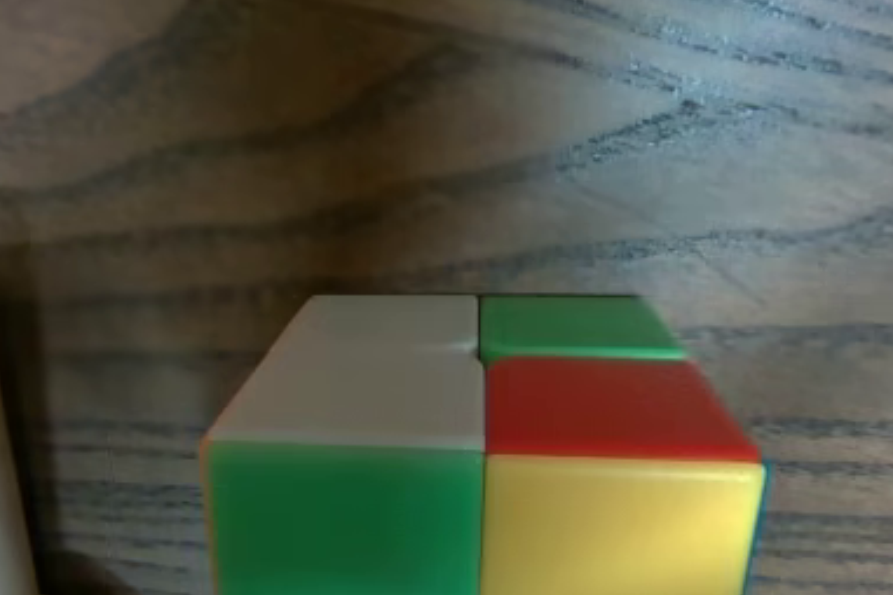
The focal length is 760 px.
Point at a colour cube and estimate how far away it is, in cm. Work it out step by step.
Pixel: (484, 462)
Edge pixels: (212, 548), (751, 548)
Size in pixels = 751 - 212 = 539 px
Actual size ≈ 4.8 cm
Depth = focal length * actual size / size in pixels = 760 * 4.8 / 539 = 6.8 cm
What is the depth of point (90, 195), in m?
0.106
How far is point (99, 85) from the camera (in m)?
0.100
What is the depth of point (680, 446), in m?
0.067
